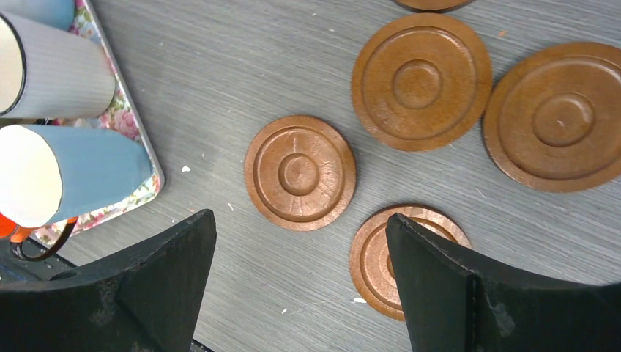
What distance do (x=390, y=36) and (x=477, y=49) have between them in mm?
66

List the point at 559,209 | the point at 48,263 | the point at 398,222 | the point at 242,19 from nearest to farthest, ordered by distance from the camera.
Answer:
the point at 398,222 < the point at 559,209 < the point at 242,19 < the point at 48,263

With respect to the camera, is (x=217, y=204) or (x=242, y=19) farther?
(x=217, y=204)

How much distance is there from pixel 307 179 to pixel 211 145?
110mm

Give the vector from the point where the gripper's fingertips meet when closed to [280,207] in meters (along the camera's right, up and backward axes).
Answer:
(-0.022, -0.009, -0.159)

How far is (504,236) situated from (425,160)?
92 mm

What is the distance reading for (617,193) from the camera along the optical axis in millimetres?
239

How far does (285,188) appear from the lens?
306 mm

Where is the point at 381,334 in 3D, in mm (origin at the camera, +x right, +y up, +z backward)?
(73, -152, -311)

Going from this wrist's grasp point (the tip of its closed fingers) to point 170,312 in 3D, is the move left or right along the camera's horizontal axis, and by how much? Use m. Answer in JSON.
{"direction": "left", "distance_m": 0.040}

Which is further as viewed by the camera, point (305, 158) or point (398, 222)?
point (305, 158)

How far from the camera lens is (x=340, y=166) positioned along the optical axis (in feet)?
0.933

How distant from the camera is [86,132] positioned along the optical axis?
0.924ft

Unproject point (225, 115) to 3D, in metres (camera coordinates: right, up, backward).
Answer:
(-0.081, 0.065, -0.318)

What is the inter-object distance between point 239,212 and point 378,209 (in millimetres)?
142

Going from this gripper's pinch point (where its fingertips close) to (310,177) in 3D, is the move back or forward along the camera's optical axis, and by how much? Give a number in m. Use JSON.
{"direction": "forward", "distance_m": 0.148}

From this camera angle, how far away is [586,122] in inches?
9.13

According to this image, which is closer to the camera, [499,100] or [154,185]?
[499,100]

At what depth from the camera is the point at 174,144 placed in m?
0.340

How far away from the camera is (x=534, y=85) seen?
0.236 meters

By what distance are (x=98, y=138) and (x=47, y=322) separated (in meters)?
0.282

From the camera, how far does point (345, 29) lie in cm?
27.4

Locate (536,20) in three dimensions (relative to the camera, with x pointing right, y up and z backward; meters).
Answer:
(0.173, 0.120, -0.236)

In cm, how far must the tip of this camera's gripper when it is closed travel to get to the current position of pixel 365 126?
14.8

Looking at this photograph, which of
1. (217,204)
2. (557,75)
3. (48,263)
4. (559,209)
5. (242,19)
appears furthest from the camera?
(48,263)

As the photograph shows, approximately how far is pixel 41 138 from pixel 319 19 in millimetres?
244

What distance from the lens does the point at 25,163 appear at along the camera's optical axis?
0.245 meters
